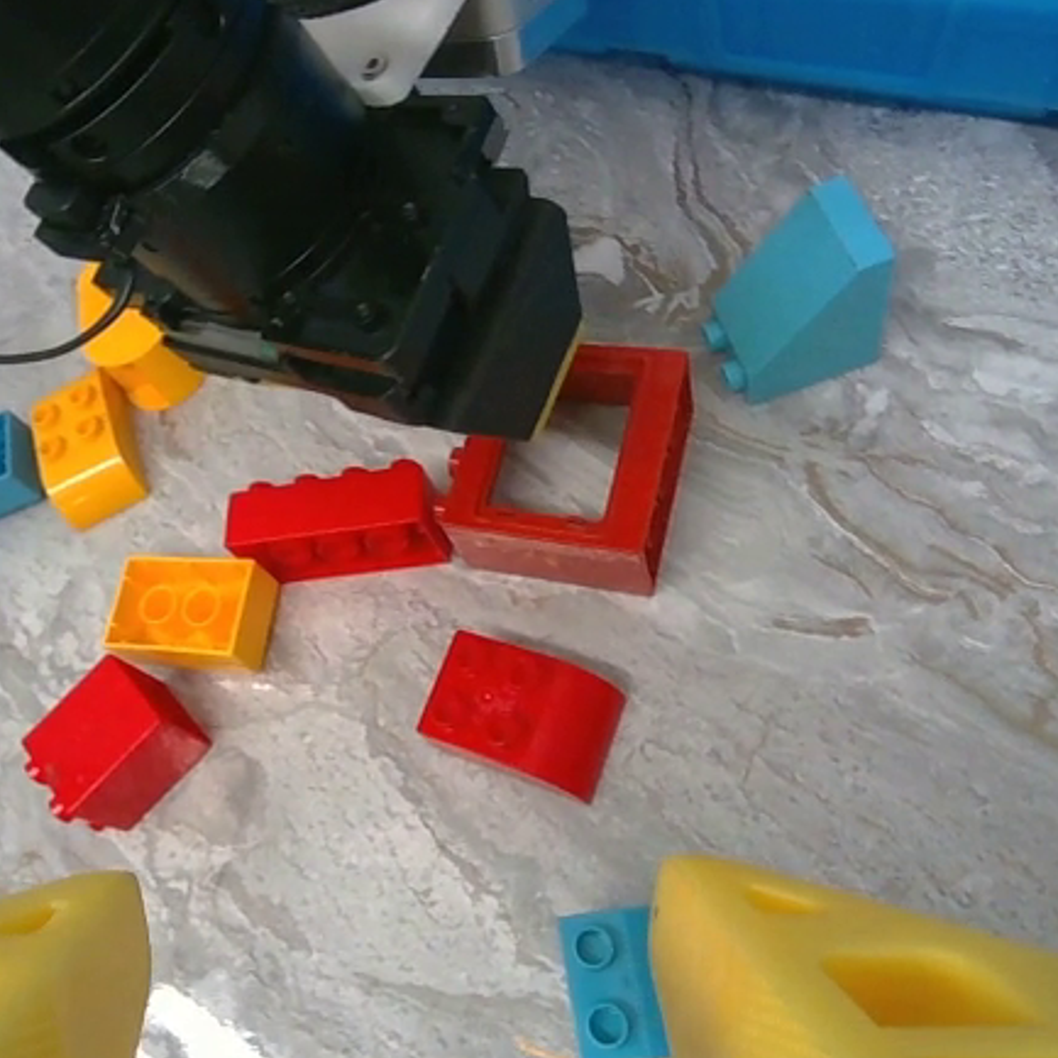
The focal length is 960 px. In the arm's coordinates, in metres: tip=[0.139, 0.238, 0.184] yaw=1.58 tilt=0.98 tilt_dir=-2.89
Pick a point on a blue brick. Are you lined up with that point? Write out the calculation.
Blue brick: pixel (609, 988)
Going straight down, the gripper lands at: (617, 990)
Error right in the image ≈ -0.002 m
Error up in the image ≈ 0.001 m
Image right, in the arm's axes = (cos(yaw), sin(yaw)) = (cos(1.58), sin(1.58)) = (-0.009, 1.000)
Image up, in the arm's axes = (-sin(yaw), cos(yaw)) = (-1.000, -0.009)
Move = error right * image right + error up * image up = -0.002 * (-0.009, 1.000) + 0.001 * (-1.000, -0.009) = (-0.001, -0.002) m
New position = tip + move = (0.139, 0.238) + (-0.001, -0.002) = (0.138, 0.236) m
Distance to move = sqrt((-0.001)^2 + (-0.002)^2) = 0.002 m
Lined up (within 0.02 m)? 0.002 < 0.02, so yes
